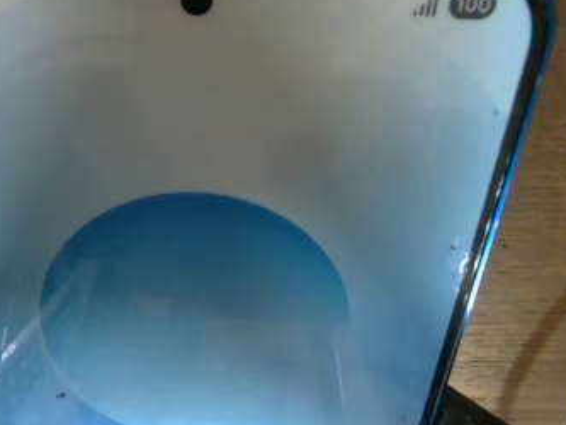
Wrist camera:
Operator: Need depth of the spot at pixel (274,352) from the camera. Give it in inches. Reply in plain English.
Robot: Seen from the camera, the spot at pixel (274,352) lies at a depth of 3.1 inches.
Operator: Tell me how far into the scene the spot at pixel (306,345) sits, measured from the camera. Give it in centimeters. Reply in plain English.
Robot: Seen from the camera, the spot at pixel (306,345) lies at a depth of 7.9 centimeters.
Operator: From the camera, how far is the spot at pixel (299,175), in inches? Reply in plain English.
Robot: The distance from the camera to the spot at pixel (299,175) is 2.6 inches.
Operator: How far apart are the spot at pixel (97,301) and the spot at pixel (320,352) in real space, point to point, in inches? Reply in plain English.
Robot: Taking depth into account, the spot at pixel (97,301) and the spot at pixel (320,352) are 1.3 inches apart.
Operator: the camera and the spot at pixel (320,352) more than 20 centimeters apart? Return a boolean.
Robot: False
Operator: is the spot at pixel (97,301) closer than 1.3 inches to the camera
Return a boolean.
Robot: False
